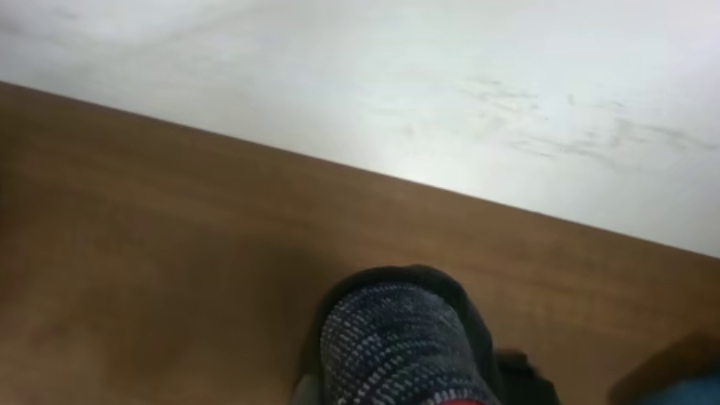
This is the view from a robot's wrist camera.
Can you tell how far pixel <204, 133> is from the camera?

78cm

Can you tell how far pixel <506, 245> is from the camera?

68cm

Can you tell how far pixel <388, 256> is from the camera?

67cm

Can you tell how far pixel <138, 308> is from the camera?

62cm

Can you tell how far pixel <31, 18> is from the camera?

69cm

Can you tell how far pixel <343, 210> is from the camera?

71cm

